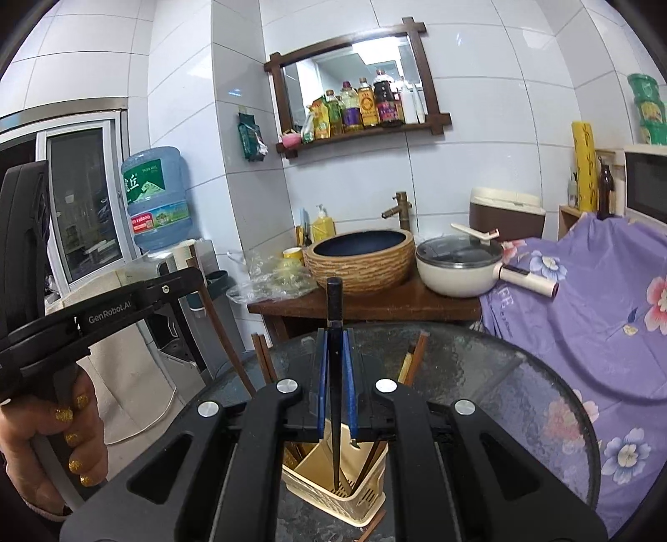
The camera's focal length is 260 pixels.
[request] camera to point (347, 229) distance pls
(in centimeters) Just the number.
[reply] 118.5
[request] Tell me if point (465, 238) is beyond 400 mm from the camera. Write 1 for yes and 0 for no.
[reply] 1
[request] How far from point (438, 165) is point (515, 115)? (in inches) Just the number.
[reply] 17.5
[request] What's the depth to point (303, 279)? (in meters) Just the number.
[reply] 0.923
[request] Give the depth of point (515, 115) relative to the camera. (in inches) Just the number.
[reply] 28.5
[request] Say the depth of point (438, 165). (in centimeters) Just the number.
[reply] 94.0
